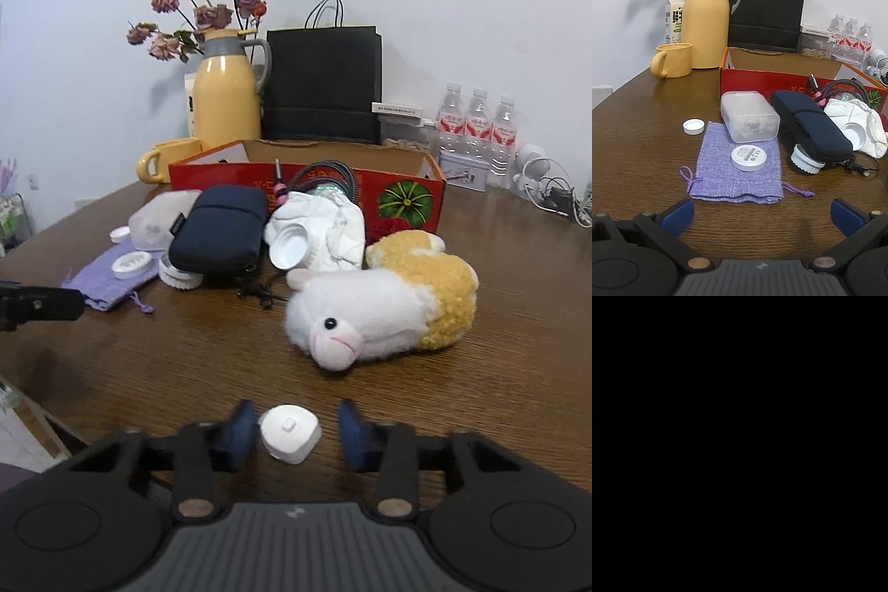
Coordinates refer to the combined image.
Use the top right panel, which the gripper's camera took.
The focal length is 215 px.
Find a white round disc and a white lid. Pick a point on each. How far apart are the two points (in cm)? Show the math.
White round disc: at (749, 157), depth ≈ 24.3 cm
White lid: at (694, 127), depth ≈ 28.7 cm
Offset across the image ≈ 9.0 cm
Depth offset = 28.7 − 24.3 = 4.4 cm
Distance = √(offset across the image² + depth offset²) = √(9.0² + 4.4²) = 10.0 cm
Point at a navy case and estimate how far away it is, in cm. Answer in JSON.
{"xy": [811, 128], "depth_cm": 24.5}
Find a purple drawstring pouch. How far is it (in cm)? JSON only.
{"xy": [737, 173], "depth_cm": 23.0}
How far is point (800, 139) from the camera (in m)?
0.24
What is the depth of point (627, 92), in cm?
40.0
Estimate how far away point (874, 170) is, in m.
0.27
